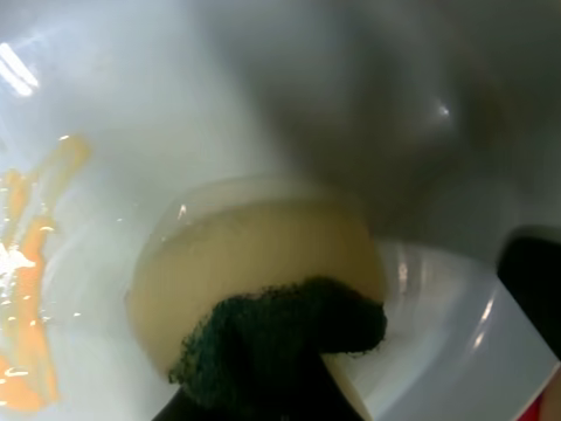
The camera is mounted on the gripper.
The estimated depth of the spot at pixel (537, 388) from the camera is 11 cm.
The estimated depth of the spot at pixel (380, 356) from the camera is 12 cm.
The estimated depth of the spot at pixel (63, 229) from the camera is 8 cm.
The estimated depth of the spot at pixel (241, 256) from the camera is 9 cm.
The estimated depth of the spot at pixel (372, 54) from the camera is 8 cm.
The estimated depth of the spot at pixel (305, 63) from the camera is 7 cm.
